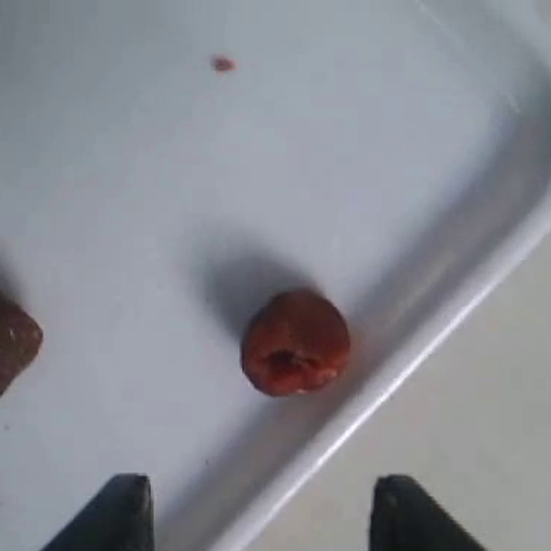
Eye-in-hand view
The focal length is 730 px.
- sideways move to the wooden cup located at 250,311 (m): not found
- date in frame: yes
